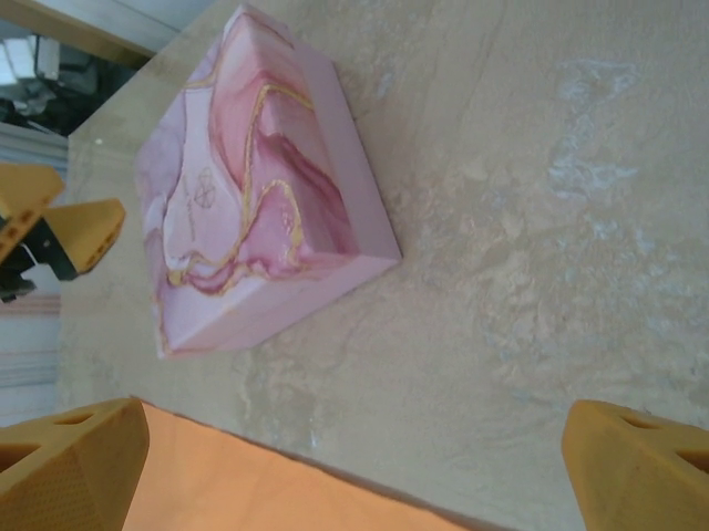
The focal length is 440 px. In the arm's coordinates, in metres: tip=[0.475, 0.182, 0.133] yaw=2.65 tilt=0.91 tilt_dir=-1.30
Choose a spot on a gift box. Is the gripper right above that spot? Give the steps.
Gift box: pixel (267, 224)
Going straight down, the gripper lands at: (545, 374)
Gap right in the picture ≈ -0.096 m
Gap up in the picture ≈ 0.067 m
Picture right, in the arm's axes = (cos(yaw), sin(yaw)) = (cos(2.65), sin(2.65)) = (-0.882, 0.472)
Picture up, in the arm's axes = (-sin(yaw), cos(yaw)) = (-0.472, -0.882)
Move = gap right * picture right + gap up * picture up = -0.096 * (-0.882, 0.472) + 0.067 * (-0.472, -0.882) = (0.053, -0.104) m
Target = tip + move = (0.475, 0.182) + (0.053, -0.104) = (0.528, 0.078) m
Length of the move = sqrt(0.053^2 + (-0.104)^2) = 0.117 m
Lined up (within 0.02 m)? 0.117 >= 0.02, so no
